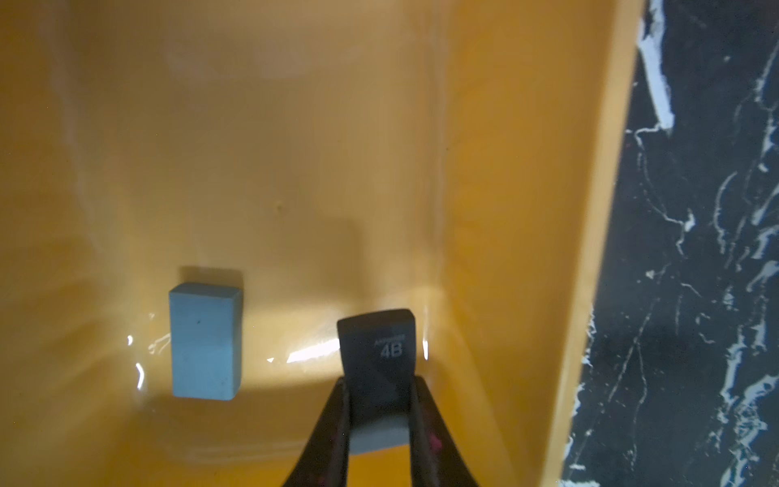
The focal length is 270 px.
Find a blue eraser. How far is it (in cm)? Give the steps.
Position in the image: (207, 307)
Endpoints: (203, 398), (206, 284)
Apparent size = √((206 - 203)² + (398 - 284)²) = 114 px
Actual size ≈ 4.6 cm
Distance from the camera = focal length × actual size / apparent size = 270 × 4.6 / 114 = 10.9 cm
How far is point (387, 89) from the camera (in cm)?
10.4
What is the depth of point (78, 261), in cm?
10.0
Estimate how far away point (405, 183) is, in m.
0.111
